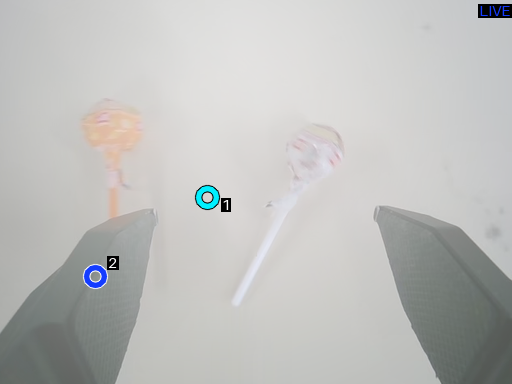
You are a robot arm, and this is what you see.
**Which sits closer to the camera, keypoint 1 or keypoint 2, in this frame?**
Looks like keypoint 2.

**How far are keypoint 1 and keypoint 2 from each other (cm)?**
About 9.5 cm, straight-line.

